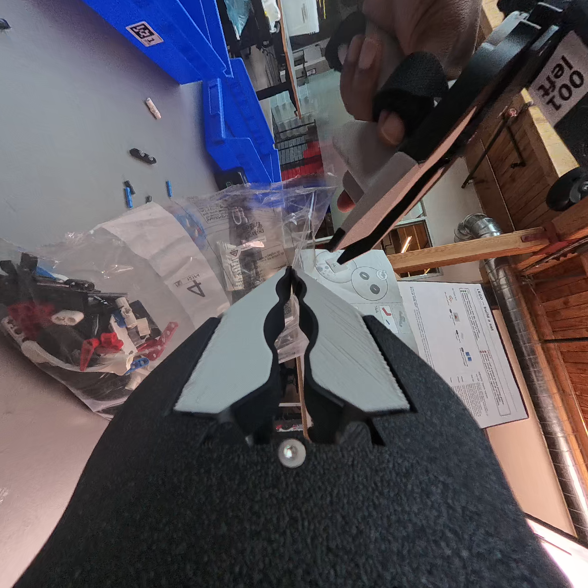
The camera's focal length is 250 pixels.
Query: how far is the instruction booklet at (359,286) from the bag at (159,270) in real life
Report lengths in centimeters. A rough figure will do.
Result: 35
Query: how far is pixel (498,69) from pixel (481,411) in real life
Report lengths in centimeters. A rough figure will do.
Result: 53
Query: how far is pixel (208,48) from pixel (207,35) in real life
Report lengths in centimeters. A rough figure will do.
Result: 12
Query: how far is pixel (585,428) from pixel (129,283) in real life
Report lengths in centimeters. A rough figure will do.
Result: 467
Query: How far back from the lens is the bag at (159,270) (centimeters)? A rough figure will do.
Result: 18
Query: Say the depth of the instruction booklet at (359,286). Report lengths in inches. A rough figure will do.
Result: 18
